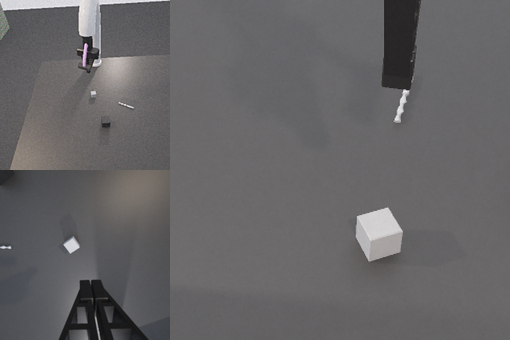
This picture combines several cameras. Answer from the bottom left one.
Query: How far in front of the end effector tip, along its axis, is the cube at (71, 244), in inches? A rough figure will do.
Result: 6 in
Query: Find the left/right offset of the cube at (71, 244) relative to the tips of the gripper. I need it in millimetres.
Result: 24 mm to the left
